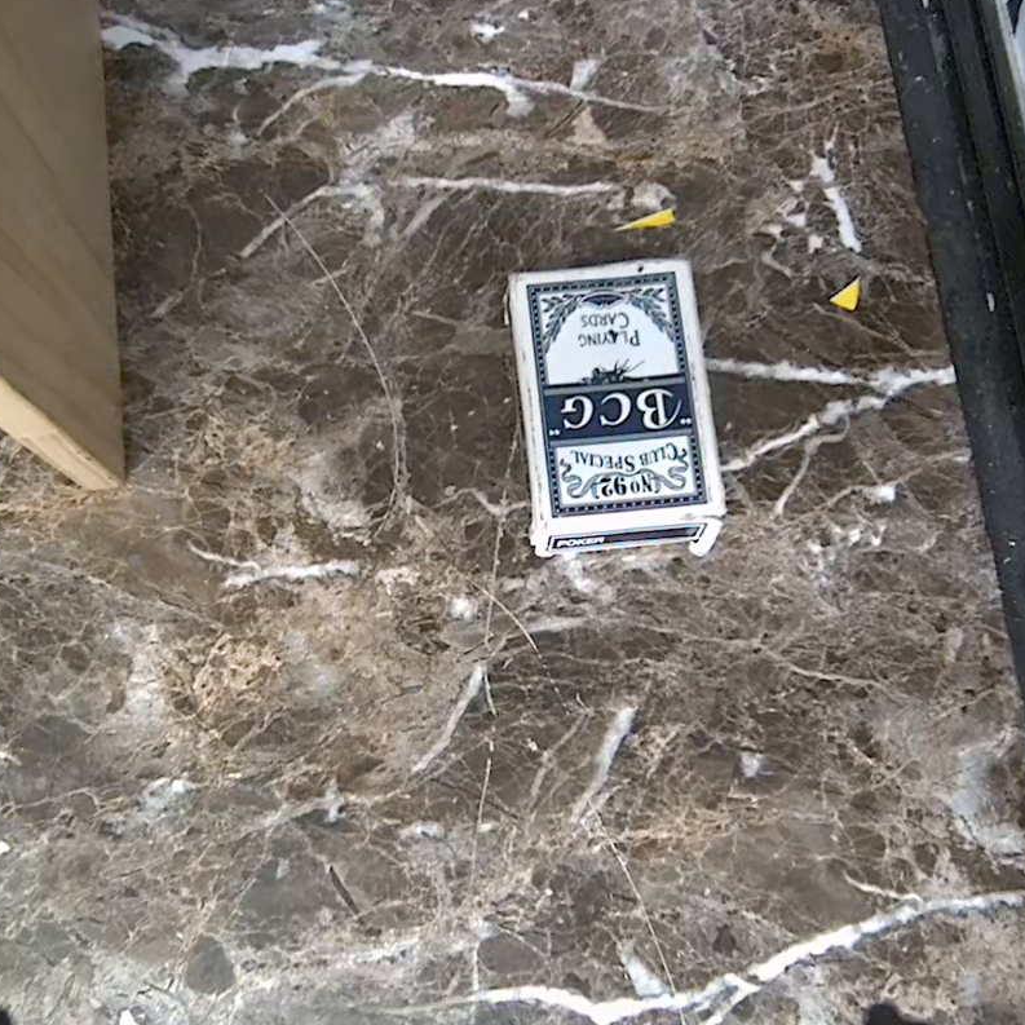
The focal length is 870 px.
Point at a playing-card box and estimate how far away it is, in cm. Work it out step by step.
Location: (622, 450)
Endpoints: (602, 266), (630, 546)
Span in the image = √((630 − 602)² + (546 − 266)²) = 281 px
Actual span ≈ 9.5 cm
Depth = focal length × actual span / span in the image = 870 × 9.5 / 281 = 29.4 cm
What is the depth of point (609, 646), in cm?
30.9
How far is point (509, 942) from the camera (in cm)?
29.1
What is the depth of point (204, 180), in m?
0.34
